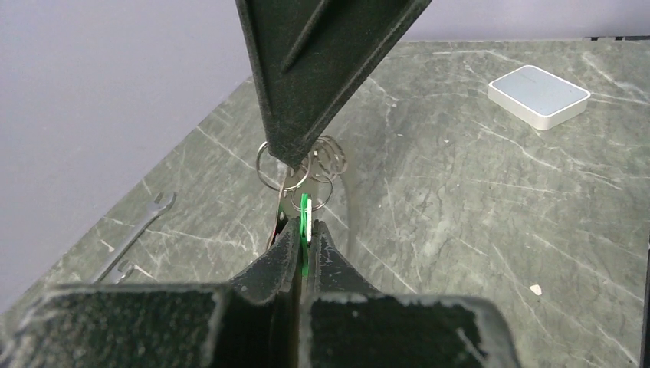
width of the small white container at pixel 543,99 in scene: 10.9cm
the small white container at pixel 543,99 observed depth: 41.6cm
